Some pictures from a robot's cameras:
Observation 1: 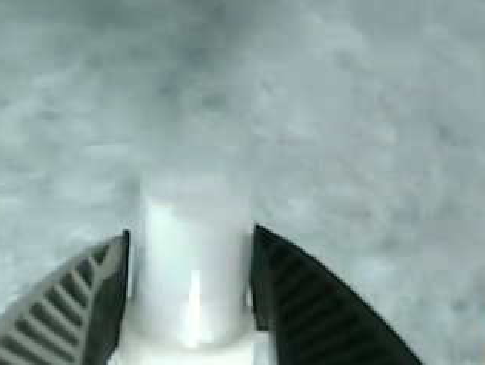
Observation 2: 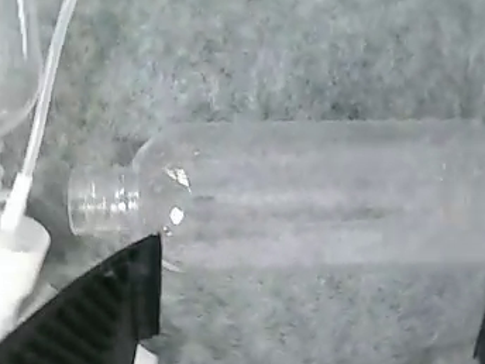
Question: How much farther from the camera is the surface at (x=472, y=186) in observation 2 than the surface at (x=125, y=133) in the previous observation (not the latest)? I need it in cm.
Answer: 3.6 cm

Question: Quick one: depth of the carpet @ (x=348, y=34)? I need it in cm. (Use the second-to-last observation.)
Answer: approximately 16.1 cm

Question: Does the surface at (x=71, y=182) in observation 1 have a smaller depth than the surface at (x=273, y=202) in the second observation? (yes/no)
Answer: yes

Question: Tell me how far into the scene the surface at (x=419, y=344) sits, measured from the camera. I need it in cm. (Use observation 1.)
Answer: approximately 20.1 cm

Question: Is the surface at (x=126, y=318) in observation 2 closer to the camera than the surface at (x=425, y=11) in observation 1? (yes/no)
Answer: yes

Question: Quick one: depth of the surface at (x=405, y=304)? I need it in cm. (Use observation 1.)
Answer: approximately 19.4 cm

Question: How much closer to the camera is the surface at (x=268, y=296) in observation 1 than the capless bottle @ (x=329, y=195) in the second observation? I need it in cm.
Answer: 8.2 cm

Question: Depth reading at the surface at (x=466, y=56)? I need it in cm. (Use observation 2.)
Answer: approximately 18.8 cm

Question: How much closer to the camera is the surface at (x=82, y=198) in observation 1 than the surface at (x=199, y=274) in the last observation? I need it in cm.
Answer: 3.1 cm

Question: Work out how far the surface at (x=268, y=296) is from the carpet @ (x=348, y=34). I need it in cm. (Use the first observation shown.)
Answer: approximately 7.3 cm

